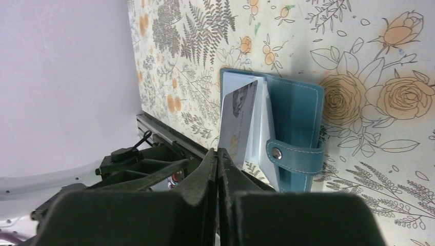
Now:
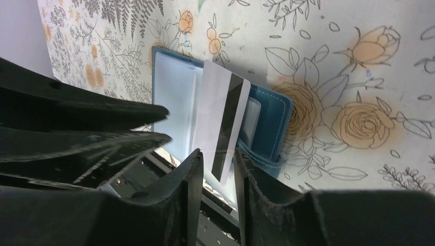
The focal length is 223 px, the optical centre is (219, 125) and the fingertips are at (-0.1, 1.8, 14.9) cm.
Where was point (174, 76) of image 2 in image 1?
[238, 88]
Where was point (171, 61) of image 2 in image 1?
[235, 77]
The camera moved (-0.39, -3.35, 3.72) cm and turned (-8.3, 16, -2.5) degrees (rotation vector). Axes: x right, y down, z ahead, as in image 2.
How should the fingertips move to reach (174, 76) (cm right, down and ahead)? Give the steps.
In image 1: (238, 88)
Lens distortion: small
Without the rotation = (238, 88) rotated by (8.3, -16, 2.5) degrees = (177, 52)
Shift in y = 52 - 76 = -24 px
Pixels from centre = 52 - 125 = -73 px
Depth = (focal length * move down - pixels from centre * move ahead) / shift = (223 * (-3.35) - (-73) * 3.72) / (-24) = (-747.05 - (-271.56)) / (-24) = -475.49 / (-24) = 19.8 cm
Right of the camera = (x - centre x) * depth / focal length = (174 - 219) * 19.8 / 223 = -4.0 cm
Down from the camera = (y - centre y) * depth / focal length = (76 - 125) * 19.8 / 223 = -4.4 cm
From the fingertips = (right, down, depth) - fingertips = (-4.0, -4.4, 19.8) - (-0.1, 1.8, 14.9) = (-3.9, -6.2, 4.9) cm
Would the fingertips close on that exact spot? no
